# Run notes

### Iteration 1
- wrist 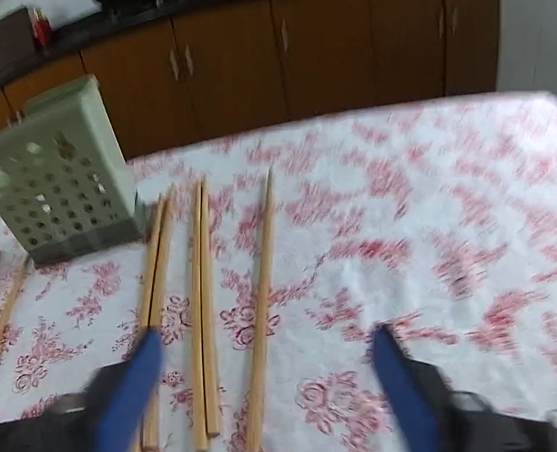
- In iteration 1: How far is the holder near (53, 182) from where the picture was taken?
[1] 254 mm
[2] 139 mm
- 1
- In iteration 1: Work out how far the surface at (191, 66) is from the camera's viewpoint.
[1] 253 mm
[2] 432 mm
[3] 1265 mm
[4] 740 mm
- 3

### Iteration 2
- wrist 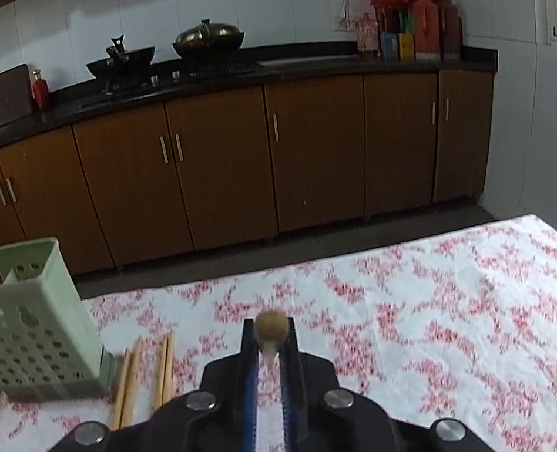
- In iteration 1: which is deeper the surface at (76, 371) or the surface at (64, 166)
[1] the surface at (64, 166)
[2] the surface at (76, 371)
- 1
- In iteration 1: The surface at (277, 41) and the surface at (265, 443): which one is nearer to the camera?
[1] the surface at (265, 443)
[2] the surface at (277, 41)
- 1

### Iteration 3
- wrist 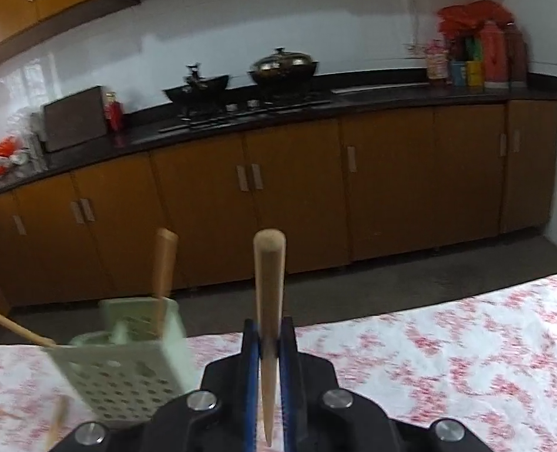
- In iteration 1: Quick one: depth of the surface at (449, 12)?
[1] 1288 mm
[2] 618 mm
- 1
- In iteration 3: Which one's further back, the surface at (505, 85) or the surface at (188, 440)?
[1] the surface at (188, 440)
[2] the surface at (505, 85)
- 2

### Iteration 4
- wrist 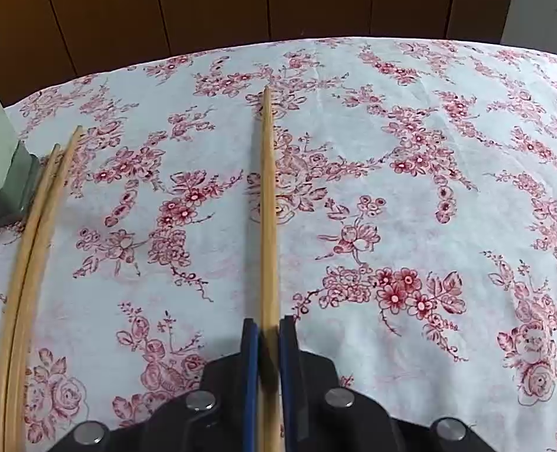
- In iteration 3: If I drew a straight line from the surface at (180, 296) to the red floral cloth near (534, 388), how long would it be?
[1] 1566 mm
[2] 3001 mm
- 1
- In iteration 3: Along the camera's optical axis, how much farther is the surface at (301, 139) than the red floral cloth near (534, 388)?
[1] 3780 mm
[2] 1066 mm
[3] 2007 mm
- 2
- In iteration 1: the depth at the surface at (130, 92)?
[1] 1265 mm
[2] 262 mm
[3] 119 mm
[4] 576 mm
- 1
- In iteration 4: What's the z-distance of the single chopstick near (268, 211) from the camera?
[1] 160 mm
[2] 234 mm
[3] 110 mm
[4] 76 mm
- 1
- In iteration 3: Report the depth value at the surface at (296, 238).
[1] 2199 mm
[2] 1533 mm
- 2
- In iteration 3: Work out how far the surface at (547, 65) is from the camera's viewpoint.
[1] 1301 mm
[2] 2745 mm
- 1
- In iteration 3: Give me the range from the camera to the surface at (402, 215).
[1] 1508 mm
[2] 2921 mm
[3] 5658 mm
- 1
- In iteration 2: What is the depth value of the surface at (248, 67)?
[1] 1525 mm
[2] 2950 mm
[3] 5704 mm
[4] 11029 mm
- 1
